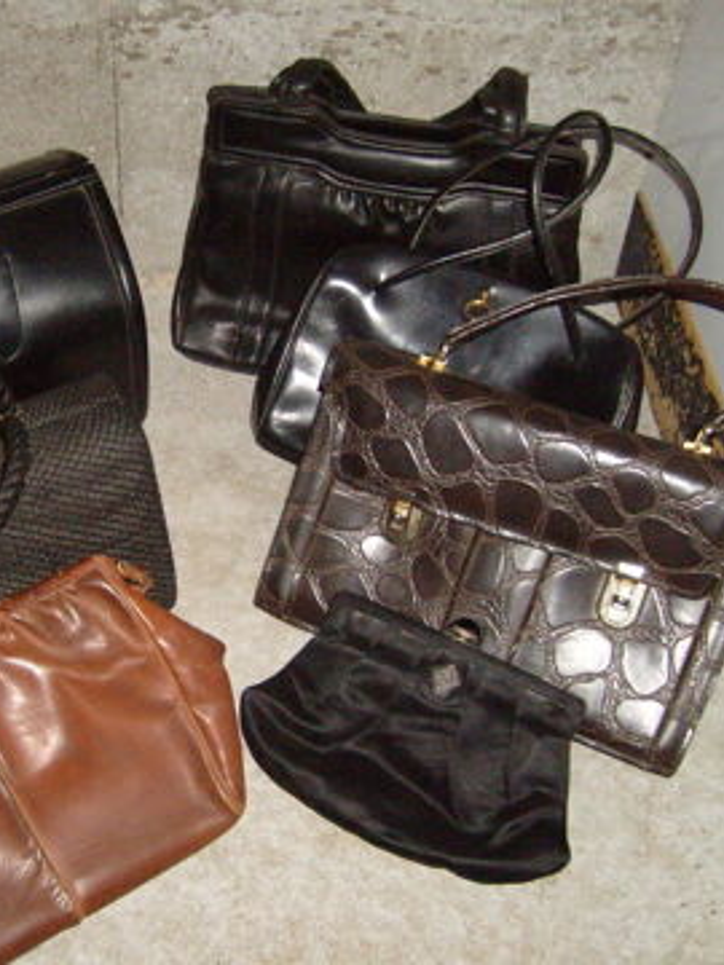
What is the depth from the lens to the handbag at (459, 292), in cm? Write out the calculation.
Edge pixels: (256, 437), (691, 179)
Actual size across the line of sight ≈ 39.2 cm
Size in pixels = √((691 - 256)² + (437 - 179)²) = 506 px
Focal length ≈ 1300 px
Distance from the camera = focal length × actual size / size in pixels = 1300 × 39.2 / 506 = 100.7 cm
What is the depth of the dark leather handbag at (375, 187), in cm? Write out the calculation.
Edge pixels: (186, 223), (529, 220)
Actual size across the line of sight ≈ 28.3 cm
Size in pixels = √((529 - 186)² + (223 - 220)²) = 343 px
Distance from the camera = focal length × actual size / size in pixels = 1300 × 28.3 / 343 = 107.3 cm
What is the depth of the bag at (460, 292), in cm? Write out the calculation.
Edge pixels: (258, 442), (689, 176)
Actual size across the line of sight ≈ 39.2 cm
Size in pixels = √((689 - 258)² + (442 - 176)²) = 506 px
Distance from the camera = focal length × actual size / size in pixels = 1300 × 39.2 / 506 = 100.7 cm
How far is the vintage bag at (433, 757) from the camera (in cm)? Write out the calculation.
Edge pixels: (243, 691), (568, 862)
Actual size across the line of sight ≈ 23.6 cm
Size in pixels = √((568 - 243)² + (862 - 691)²) = 367 px
Distance from the camera = focal length × actual size / size in pixels = 1300 × 23.6 / 367 = 83.6 cm
